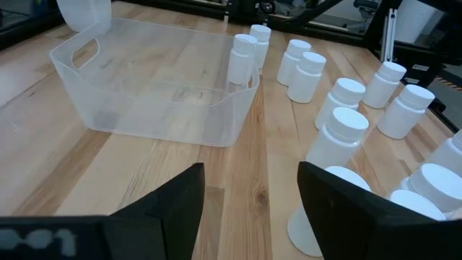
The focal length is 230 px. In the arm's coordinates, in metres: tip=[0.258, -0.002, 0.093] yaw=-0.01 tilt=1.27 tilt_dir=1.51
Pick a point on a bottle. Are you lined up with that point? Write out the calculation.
Bottle: at (405, 112)
Spot straight below the gripper: below the picture
Offset right in the picture ≈ 0.234 m
Offset up in the picture ≈ 0.189 m
Picture right, in the arm's axes = (cos(yaw), sin(yaw)) = (cos(-0.01), sin(-0.01)) = (1.000, -0.010)
Picture up, in the arm's axes = (-sin(yaw), cos(yaw)) = (0.010, 1.000)
Move = offset right × picture right + offset up × picture up = 0.234 × (1.000, -0.010) + 0.189 × (0.010, 1.000) = (0.236, 0.187) m
Goal = tip + move = (0.258, -0.002) + (0.236, 0.187) = (0.494, 0.185) m
Distance to move = √(0.236² + 0.187²) = 0.301 m
Lined up (within 0.02 m)? 0.301 ≥ 0.02, so no
